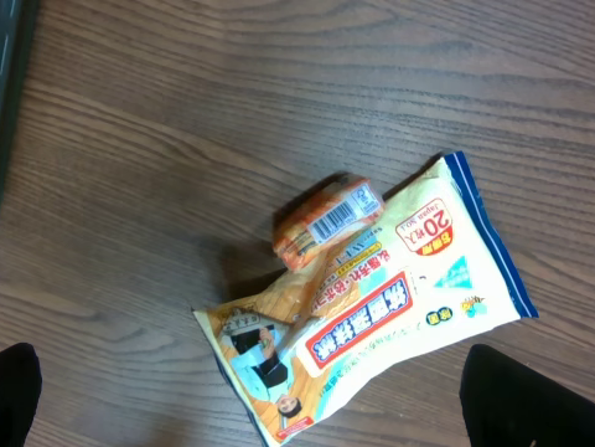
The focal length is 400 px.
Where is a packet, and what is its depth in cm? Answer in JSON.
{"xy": [408, 286], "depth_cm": 28.2}
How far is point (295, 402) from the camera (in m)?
0.286
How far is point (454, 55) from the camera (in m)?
0.279
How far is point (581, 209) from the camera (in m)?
0.292
